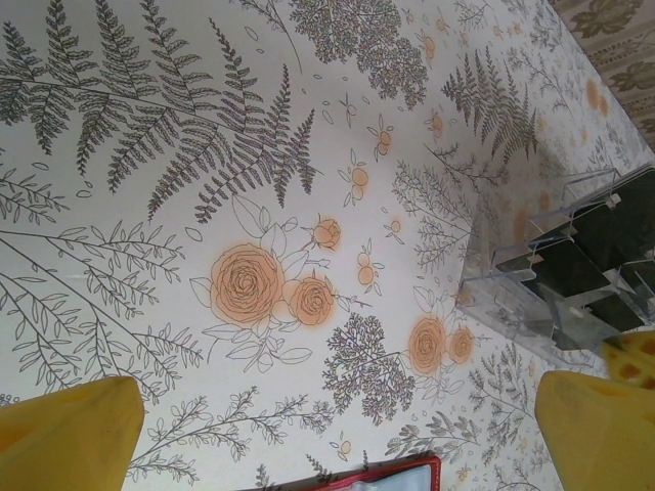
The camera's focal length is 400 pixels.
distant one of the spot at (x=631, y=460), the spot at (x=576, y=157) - the spot at (x=576, y=157)
